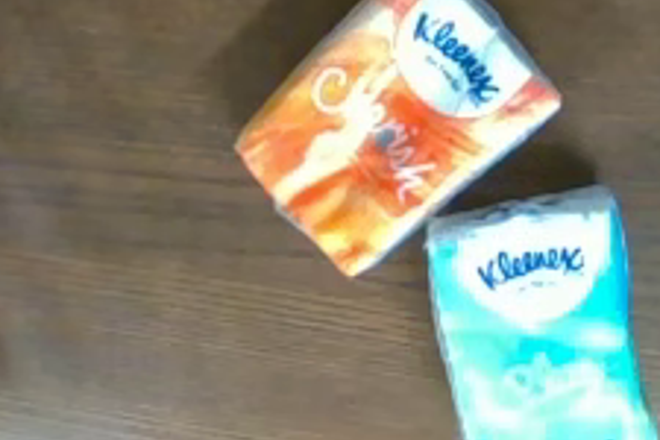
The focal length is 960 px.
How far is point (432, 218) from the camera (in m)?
0.26
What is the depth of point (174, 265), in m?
0.29
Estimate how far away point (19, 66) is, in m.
0.28
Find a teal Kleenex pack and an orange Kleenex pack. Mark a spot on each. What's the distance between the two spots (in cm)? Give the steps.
Teal Kleenex pack: pixel (535, 335), depth ≈ 25.4 cm
Orange Kleenex pack: pixel (403, 112), depth ≈ 25.2 cm
Gap across the image ≈ 6.9 cm
Depth gap = 25.4 − 25.2 = 0.2 cm
Distance = √(gap across the image² + depth gap²) = √(6.9² + 0.2²) = 6.9 cm
